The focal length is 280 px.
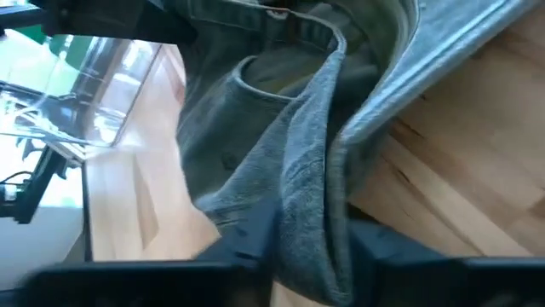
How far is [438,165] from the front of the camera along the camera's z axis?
112mm

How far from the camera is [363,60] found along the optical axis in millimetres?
134

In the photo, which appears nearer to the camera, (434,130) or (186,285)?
(186,285)

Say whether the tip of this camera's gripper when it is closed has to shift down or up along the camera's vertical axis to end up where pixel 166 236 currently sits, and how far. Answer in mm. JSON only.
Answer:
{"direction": "down", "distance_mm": 51}

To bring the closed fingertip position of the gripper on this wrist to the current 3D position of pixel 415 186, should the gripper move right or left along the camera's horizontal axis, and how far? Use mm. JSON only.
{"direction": "right", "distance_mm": 47}

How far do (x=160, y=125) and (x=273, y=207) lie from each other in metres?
0.24

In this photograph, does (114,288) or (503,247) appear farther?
(503,247)

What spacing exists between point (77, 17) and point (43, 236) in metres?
3.30

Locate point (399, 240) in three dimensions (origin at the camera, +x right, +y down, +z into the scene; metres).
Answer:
(0.029, 0.021, 0.066)

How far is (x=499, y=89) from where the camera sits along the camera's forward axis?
4.13 inches

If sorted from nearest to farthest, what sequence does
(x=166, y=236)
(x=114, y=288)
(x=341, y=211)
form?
(x=114, y=288)
(x=341, y=211)
(x=166, y=236)

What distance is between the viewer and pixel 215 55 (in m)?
0.18

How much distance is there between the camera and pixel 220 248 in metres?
0.06

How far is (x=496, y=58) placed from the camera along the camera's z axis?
0.354 feet

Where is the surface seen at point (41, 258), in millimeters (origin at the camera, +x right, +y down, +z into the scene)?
(-2284, 1012, 2639)

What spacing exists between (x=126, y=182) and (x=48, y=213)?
2.96 metres

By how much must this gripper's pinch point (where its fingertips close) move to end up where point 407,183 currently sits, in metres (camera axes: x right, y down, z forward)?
(0.045, -0.006, 0.009)

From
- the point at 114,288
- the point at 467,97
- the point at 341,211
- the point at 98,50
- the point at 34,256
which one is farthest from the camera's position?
the point at 34,256

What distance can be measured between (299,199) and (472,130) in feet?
0.25

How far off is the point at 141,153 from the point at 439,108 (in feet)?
0.94

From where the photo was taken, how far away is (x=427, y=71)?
91 mm

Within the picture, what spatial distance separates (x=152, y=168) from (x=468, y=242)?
267 mm

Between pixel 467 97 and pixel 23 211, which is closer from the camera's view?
pixel 467 97

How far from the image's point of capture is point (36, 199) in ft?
1.83

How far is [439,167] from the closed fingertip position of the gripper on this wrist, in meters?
0.06

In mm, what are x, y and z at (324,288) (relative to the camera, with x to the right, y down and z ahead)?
(14, 40, 81)

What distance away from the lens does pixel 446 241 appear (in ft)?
0.34
